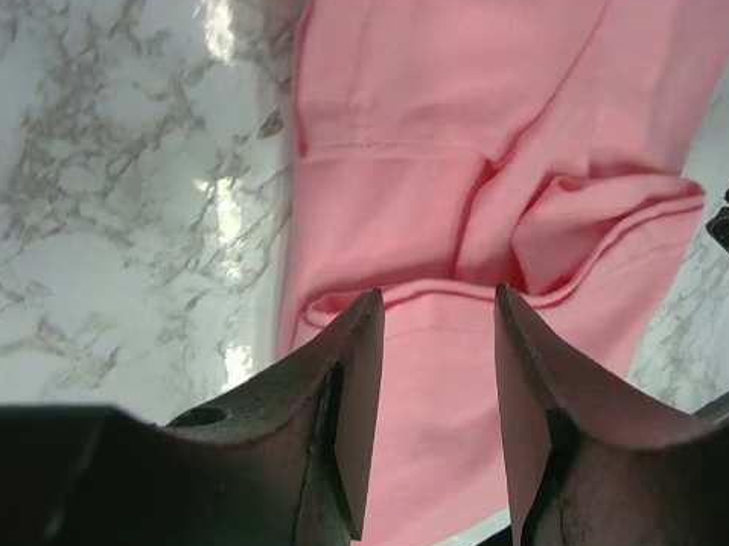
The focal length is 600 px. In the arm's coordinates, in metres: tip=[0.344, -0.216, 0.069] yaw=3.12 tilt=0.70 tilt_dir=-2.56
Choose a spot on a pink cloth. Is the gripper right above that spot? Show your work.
Pink cloth: at (522, 23)
Going straight down, the gripper lands at: (344, 223)
Error right in the picture ≈ 0.066 m
Error up in the picture ≈ 0.053 m
Picture right, in the arm's axes = (cos(yaw), sin(yaw)) = (cos(3.12), sin(3.12)) = (-1.000, 0.022)
Picture up, in the arm's axes = (-sin(yaw), cos(yaw)) = (-0.022, -1.000)
Move = error right × picture right + error up × picture up = 0.066 × (-1.000, 0.022) + 0.053 × (-0.022, -1.000) = (-0.067, -0.052) m
Goal = tip + move = (0.344, -0.216) + (-0.067, -0.052) = (0.277, -0.268) m
Distance to move = √((-0.067)² + (-0.052)²) = 0.085 m
Lined up (within 0.02 m)? 0.085 ≥ 0.02, so no
